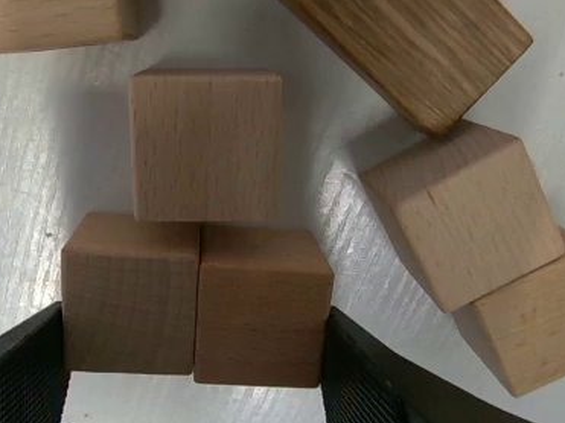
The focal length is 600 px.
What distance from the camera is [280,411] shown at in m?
0.17

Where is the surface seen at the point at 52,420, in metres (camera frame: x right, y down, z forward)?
(-0.050, 0.046, 0.124)

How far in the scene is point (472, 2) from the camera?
0.13 meters

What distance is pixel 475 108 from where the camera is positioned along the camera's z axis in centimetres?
15.6

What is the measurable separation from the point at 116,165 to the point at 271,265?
4.9 centimetres

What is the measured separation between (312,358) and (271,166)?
0.04m

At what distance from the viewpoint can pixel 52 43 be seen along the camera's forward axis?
0.367 feet

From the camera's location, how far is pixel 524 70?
15.5cm

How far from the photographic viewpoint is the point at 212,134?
0.394ft

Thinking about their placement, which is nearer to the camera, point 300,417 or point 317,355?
point 317,355

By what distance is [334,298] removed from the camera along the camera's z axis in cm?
16.6

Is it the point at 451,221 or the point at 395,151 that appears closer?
the point at 451,221

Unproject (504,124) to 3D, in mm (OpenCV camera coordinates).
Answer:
(56, -22, 158)

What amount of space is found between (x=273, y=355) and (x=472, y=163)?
5.9 centimetres

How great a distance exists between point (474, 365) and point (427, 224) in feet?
0.22

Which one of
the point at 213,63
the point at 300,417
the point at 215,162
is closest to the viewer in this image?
the point at 215,162

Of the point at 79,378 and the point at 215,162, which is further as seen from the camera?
the point at 79,378

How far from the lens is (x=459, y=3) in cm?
13.4

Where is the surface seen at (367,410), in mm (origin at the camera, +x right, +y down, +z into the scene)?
(14, 33, 100)

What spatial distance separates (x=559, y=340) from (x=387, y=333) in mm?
45

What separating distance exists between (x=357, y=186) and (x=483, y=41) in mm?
44

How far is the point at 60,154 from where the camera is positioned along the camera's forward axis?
14.6 cm

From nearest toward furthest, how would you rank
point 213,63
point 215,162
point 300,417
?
point 215,162 → point 213,63 → point 300,417
